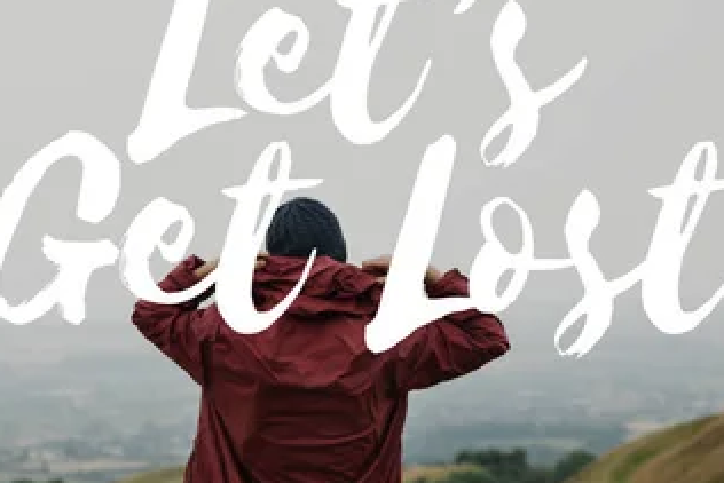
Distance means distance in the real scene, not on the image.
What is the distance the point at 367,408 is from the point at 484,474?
57.3 feet

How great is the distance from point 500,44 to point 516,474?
41.4 feet

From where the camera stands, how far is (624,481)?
18467mm

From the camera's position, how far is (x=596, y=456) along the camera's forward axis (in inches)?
815

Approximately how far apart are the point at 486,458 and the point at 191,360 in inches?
730

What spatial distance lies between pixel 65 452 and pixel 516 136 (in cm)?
1865

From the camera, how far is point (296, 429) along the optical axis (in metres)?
4.31

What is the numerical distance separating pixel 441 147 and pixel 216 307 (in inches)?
105

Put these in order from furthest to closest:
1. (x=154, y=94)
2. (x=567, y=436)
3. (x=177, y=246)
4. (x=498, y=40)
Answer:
1. (x=567, y=436)
2. (x=498, y=40)
3. (x=154, y=94)
4. (x=177, y=246)

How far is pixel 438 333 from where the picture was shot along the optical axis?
438 centimetres

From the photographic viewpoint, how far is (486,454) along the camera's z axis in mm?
22622

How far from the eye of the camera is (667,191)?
27.7ft

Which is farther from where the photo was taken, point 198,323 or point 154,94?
point 154,94

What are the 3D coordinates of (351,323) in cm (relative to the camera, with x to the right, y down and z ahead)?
(-3, 26, 432)

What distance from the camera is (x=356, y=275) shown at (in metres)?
4.33

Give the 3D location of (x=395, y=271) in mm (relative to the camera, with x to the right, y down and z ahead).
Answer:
(108, 97, 4520)

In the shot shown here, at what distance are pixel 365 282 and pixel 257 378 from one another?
45cm

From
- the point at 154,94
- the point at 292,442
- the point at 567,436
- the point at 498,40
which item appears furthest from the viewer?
the point at 567,436

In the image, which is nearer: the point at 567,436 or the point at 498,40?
the point at 498,40

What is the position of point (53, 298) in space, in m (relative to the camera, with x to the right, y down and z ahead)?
(-1.44, 0.27, 6.43)

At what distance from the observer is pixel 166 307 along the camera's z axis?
451 centimetres

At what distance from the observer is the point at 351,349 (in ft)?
14.0

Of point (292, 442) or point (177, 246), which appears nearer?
point (292, 442)
